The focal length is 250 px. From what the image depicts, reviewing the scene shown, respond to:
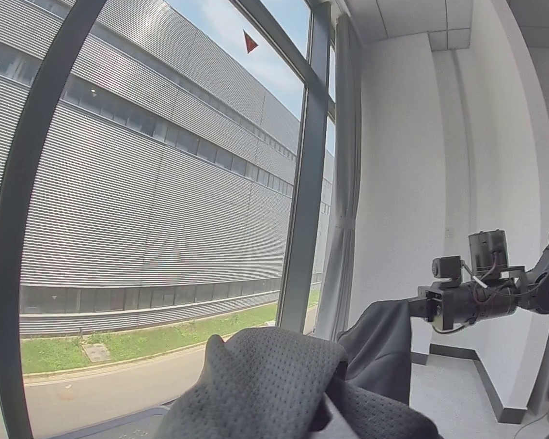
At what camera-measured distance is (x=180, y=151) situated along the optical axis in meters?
0.83

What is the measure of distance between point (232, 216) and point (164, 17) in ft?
2.70

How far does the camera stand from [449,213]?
176.0cm

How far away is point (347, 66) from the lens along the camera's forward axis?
1.83 meters

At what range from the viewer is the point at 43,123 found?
0.38 m

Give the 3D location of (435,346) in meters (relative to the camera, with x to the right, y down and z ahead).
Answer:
(1.216, 0.960, 1.631)

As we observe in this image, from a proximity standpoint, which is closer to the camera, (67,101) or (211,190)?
(67,101)

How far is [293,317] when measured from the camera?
1.38 metres

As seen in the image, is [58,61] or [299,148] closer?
[58,61]

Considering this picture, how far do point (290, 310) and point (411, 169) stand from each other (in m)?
1.34

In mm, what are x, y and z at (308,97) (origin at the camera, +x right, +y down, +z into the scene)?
(233, -805, 1562)

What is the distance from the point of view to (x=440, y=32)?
175.8 centimetres

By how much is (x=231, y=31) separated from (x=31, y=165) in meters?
1.01

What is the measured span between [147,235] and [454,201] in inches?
81.87

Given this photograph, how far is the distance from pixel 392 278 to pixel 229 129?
1456 millimetres

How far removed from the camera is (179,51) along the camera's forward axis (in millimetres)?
758

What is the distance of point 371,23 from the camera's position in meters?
1.89

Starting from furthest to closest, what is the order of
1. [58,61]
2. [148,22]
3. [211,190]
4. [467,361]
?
[467,361], [211,190], [148,22], [58,61]

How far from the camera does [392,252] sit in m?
1.73

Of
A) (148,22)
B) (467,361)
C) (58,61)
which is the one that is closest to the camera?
(58,61)

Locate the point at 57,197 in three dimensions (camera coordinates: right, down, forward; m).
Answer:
(-0.542, -0.048, 0.502)

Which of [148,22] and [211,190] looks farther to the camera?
[211,190]

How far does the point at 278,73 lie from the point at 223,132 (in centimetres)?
61.1
